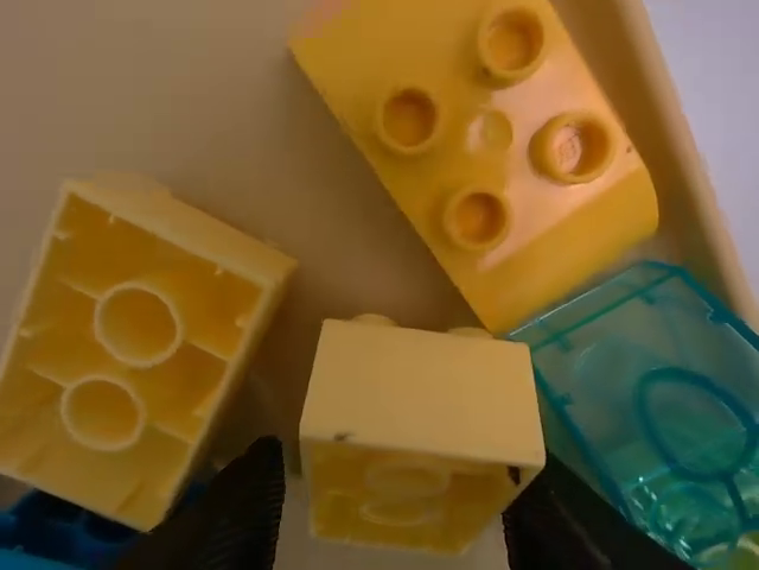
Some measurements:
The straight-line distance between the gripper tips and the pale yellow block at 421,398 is 0.04m.
